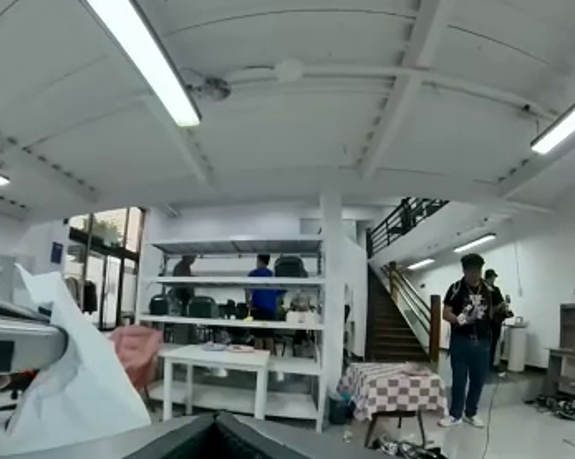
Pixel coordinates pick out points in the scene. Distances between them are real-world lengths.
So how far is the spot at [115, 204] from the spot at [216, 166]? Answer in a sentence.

A straight line from the spot at [115, 204] to the spot at [216, 166] would be 1.67 meters long.

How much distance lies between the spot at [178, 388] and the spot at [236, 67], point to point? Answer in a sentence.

A straight line from the spot at [178, 388] to the spot at [236, 67] would be 3.08 meters long.

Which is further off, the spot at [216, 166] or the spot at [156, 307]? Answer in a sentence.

Of the two, the spot at [216, 166] and the spot at [156, 307], the farther is the spot at [216, 166].

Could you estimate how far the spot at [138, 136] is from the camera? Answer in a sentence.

From the look of it, the spot at [138, 136] is 2.34 meters from the camera.

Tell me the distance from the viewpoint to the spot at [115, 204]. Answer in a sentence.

The distance between the lens and the spot at [115, 204] is 3.19 meters.

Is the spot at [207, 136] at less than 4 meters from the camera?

Yes

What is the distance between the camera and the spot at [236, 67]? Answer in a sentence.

In camera coordinates, the spot at [236, 67] has a depth of 1.82 meters.

